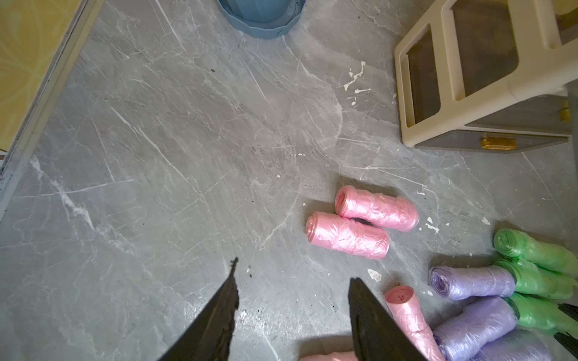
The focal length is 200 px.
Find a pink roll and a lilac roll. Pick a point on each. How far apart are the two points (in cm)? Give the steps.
Pink roll: pixel (390, 212), depth: about 25.5 cm
Lilac roll: pixel (458, 283), depth: about 25.5 cm
Offset across the image: about 12.1 cm
Depth offset = 25.5 - 25.5 = 0.0 cm
Distance = sqrt(offset across the image^2 + depth offset^2) = sqrt(12.1^2 + 0.0^2) = 12.1 cm
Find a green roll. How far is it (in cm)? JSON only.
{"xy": [514, 243], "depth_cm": 28.7}
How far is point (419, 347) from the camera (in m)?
0.240
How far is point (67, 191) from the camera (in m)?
0.228
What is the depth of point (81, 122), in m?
0.240
